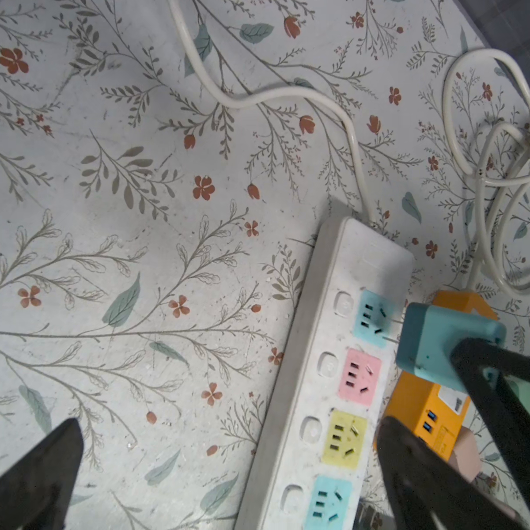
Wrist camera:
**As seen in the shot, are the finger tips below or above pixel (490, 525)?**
above

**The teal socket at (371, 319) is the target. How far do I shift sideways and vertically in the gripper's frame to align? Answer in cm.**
right: 10.8 centimetres, then down: 4.8 centimetres

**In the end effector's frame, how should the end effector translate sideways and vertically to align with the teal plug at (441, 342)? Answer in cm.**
right: 12.5 centimetres, then down: 2.9 centimetres

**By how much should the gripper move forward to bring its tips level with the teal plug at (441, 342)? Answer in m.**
0.073 metres

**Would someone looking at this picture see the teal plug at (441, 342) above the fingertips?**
yes

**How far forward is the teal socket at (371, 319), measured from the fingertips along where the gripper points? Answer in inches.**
4.8 inches

